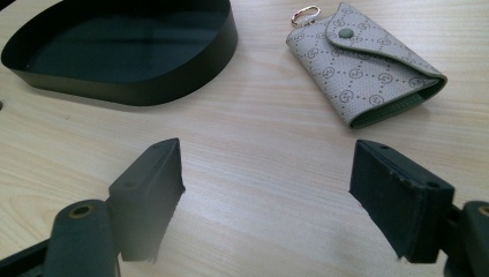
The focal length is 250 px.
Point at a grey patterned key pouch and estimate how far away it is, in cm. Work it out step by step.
Location: (370, 64)
Opposite edges: (322, 92), (395, 38)
Apparent size = √((395 − 322)² + (92 − 38)²) = 91 px
Physical size ≈ 6.0 cm
Distance = focal length × physical size ÷ apparent size = 250 × 6.0 ÷ 91 = 16.5 cm
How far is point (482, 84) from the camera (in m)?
0.166
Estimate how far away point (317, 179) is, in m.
0.154
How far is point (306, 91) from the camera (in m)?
0.195
